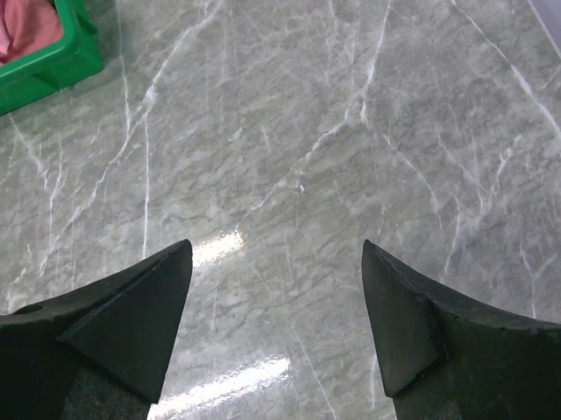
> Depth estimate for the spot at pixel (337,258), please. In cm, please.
Roughly 31.2 cm.
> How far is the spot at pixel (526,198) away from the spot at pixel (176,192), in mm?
The distance is about 320 mm.
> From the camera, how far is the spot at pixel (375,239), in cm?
Roughly 31.0 cm.
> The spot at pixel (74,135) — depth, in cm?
Somewhere near 35.9 cm.
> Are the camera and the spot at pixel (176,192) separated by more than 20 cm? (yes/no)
yes
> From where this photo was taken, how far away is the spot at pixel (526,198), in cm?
I'd estimate 29.8 cm.
